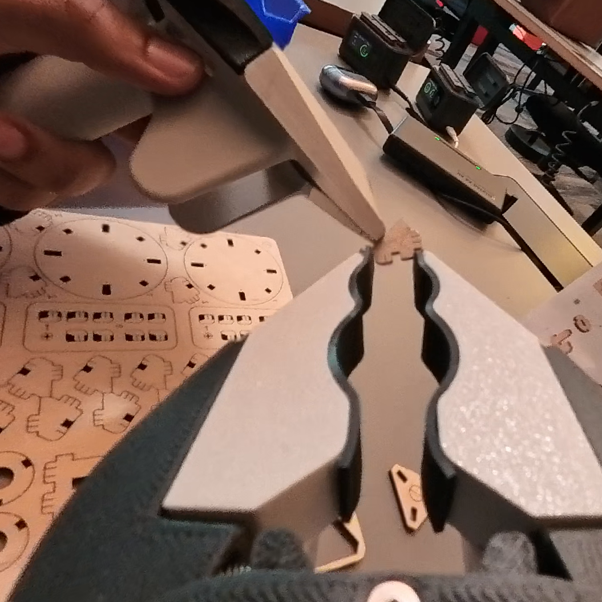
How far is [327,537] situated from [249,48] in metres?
0.180

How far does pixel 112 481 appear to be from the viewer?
2.96 inches

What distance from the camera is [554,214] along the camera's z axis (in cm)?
52.0

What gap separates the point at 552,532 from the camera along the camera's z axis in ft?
0.186

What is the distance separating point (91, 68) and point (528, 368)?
0.146 meters

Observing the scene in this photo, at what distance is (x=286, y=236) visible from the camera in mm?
307

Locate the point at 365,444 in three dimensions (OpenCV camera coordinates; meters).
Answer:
(0.034, 0.071, 0.225)

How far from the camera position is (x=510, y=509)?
60 millimetres

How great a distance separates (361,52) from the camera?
540mm

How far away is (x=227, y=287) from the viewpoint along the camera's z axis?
0.846 feet

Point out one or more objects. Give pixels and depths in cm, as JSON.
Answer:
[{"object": "table", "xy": [394, 420], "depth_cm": 24.0}]

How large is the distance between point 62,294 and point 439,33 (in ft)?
9.623

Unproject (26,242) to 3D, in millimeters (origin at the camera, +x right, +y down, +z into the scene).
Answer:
(-117, -27, 236)

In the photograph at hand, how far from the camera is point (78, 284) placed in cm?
23.0
